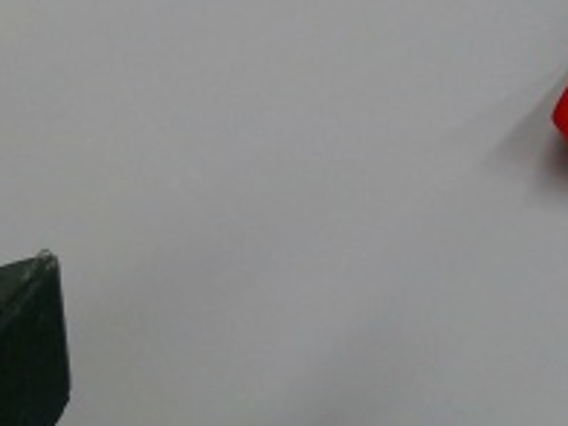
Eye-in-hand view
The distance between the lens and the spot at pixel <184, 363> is 17cm.
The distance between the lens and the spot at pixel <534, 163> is 23cm.
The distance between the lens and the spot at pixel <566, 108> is 22cm.
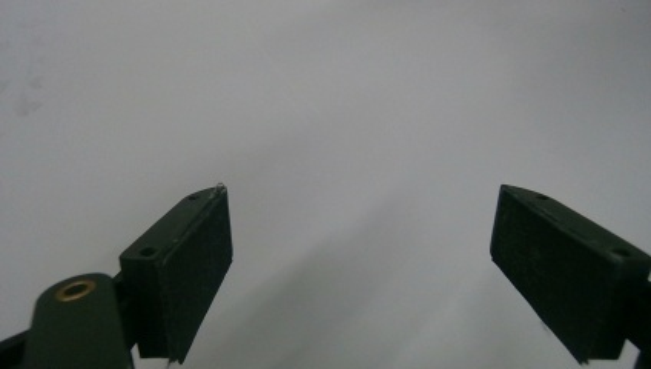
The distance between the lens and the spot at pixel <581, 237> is 7cm.
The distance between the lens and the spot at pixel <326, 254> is 14cm.
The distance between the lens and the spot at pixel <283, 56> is 22cm.
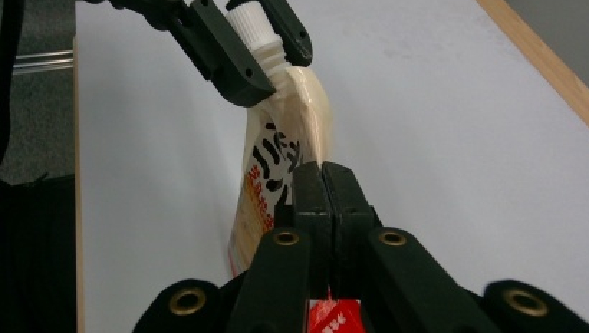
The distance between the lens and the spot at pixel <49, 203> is 33cm.
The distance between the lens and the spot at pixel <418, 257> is 6cm.
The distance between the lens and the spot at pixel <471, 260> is 25cm.
